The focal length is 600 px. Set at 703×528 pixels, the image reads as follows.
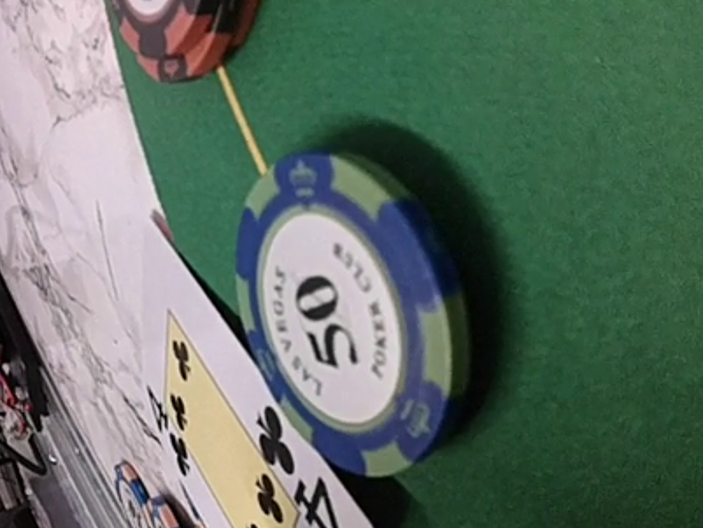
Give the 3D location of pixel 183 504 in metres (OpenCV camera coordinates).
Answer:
(-0.047, 0.068, 0.157)

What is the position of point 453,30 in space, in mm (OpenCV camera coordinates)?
(10, -23, 56)

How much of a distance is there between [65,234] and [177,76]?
13.2cm

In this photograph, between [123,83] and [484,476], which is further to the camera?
[123,83]

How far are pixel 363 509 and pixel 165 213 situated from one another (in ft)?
0.224

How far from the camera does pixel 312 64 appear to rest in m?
0.073

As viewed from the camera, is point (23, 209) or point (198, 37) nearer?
point (198, 37)

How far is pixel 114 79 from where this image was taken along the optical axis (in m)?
0.130

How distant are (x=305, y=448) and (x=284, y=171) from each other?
4.1 centimetres

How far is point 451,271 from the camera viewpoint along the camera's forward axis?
0.057 m

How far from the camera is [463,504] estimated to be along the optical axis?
6.8 cm

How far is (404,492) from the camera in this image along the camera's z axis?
7.6 centimetres

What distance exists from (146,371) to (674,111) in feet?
0.460

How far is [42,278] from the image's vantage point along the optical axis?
243 mm

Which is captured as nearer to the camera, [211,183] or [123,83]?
[211,183]

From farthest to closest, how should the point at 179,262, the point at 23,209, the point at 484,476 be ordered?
the point at 23,209
the point at 179,262
the point at 484,476

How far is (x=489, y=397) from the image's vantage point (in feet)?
0.205

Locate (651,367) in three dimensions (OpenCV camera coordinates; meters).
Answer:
(0.026, 0.008, 0.047)

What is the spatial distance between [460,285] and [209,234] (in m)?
0.055

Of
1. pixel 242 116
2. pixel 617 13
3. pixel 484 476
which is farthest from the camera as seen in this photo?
pixel 242 116

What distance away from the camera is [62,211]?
7.59 inches

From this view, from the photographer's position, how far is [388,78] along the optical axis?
0.064 metres

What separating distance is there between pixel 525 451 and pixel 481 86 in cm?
3.7
